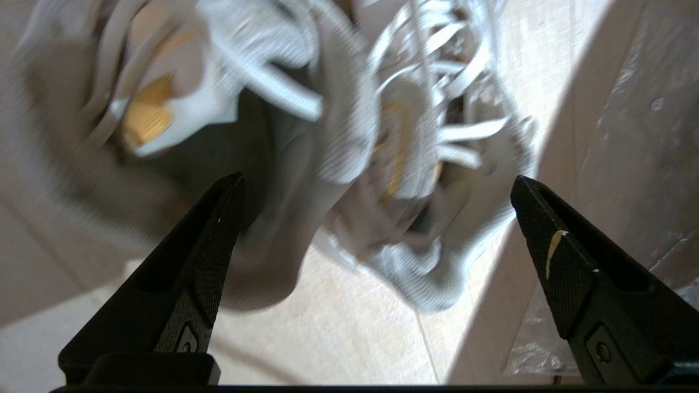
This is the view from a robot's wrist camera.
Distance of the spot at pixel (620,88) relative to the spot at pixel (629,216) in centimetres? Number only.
15.4
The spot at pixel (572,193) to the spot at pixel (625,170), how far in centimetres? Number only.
7.1
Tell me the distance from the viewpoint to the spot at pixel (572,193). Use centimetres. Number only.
35.7
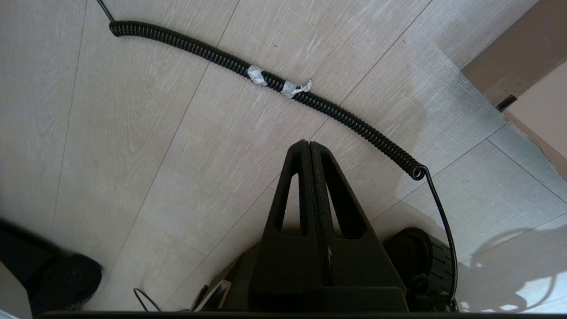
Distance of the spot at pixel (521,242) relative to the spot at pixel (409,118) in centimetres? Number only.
32.0
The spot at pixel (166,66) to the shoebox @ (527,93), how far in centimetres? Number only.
47.5
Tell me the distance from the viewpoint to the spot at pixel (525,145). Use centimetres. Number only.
39.9
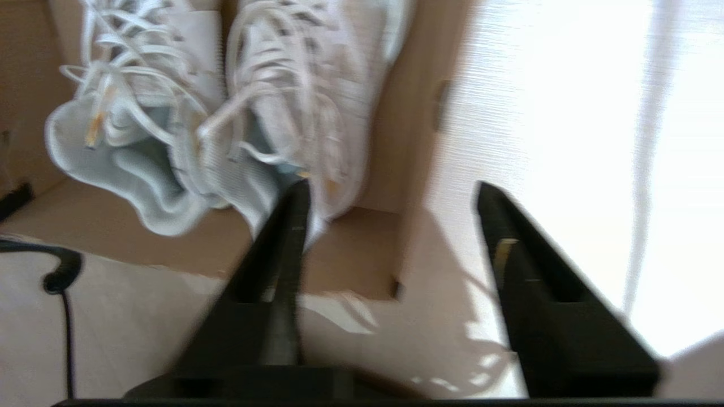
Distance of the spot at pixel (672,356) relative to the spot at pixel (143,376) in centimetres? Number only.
75.2
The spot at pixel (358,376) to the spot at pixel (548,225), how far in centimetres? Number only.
33.2
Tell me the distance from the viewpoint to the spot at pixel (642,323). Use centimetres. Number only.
42.9
